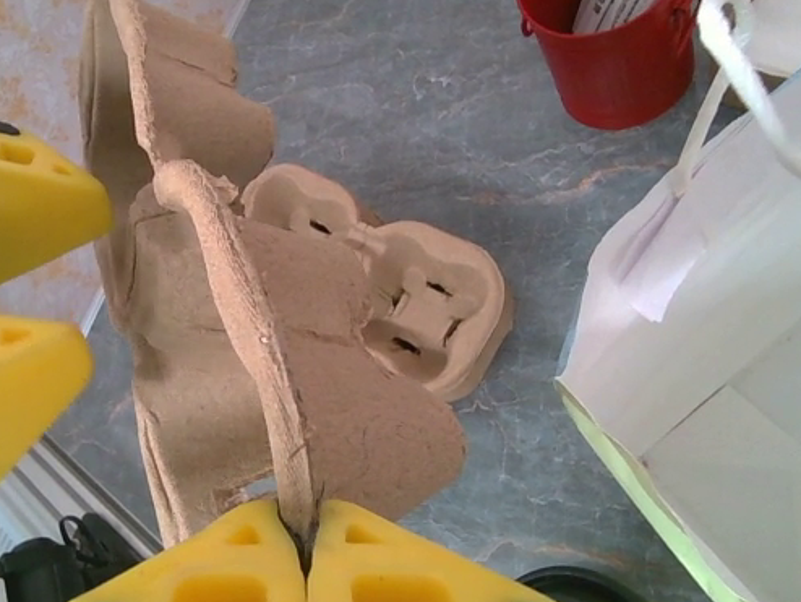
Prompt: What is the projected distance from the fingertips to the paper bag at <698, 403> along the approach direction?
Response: Approximately 24.5cm

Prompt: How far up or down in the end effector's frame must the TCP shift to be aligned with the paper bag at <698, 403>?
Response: Down: 15.2cm

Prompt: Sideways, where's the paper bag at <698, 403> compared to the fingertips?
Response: Right: 23.4cm

